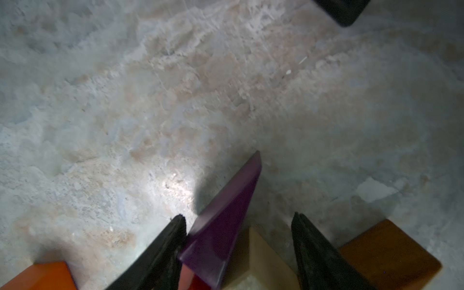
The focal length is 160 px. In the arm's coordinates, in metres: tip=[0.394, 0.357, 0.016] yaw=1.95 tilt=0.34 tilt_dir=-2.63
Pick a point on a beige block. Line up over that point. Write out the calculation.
Beige block: at (263, 258)
Going straight down, the gripper lands at: (237, 236)
Gap right in the picture: about 0.015 m
Gap up in the picture: about -0.006 m
Picture right, in the arm's axes = (cos(yaw), sin(yaw)) = (cos(1.95), sin(1.95)) = (-0.370, 0.929)
Picture up, in the arm's axes = (-sin(yaw), cos(yaw)) = (-0.929, -0.370)
Move = gap right * picture right + gap up * picture up = 0.015 * (-0.370, 0.929) + (-0.006) * (-0.929, -0.370) = (0.000, 0.016) m
Goal = tip + move = (0.394, 0.357) + (0.000, 0.016) = (0.394, 0.373) m
Length of the move = sqrt(0.000^2 + 0.016^2) = 0.016 m
Already lined up (within 0.02 m)? 0.016 < 0.02, so yes
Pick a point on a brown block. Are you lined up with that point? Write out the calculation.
Brown block: at (386, 250)
Going straight down, the gripper lands at: (237, 236)
Gap right in the picture: about 0.079 m
Gap up in the picture: about 0.000 m
Picture right, in the arm's axes = (cos(yaw), sin(yaw)) = (cos(1.95), sin(1.95)) = (-0.370, 0.929)
Picture up, in the arm's axes = (-sin(yaw), cos(yaw)) = (-0.929, -0.370)
Move = gap right * picture right + gap up * picture up = 0.079 * (-0.370, 0.929) + 0.000 * (-0.929, -0.370) = (-0.029, 0.073) m
Goal = tip + move = (0.394, 0.357) + (-0.029, 0.073) = (0.365, 0.430) m
Length of the move = sqrt((-0.029)^2 + 0.073^2) = 0.079 m
Lined up (within 0.02 m)? 0.079 >= 0.02, so no
